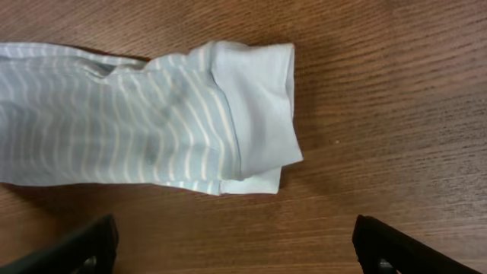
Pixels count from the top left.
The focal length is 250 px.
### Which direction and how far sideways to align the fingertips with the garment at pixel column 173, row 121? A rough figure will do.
Left by 0.04 m

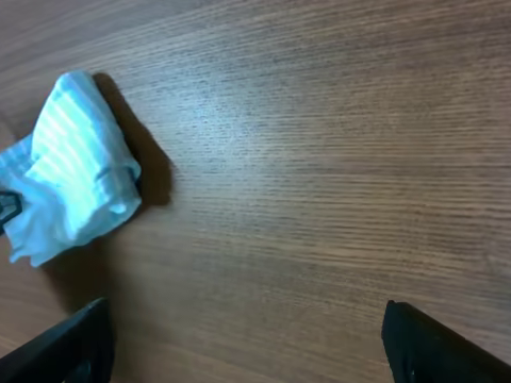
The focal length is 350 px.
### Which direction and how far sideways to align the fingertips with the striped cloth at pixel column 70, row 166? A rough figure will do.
Left by 0.13 m

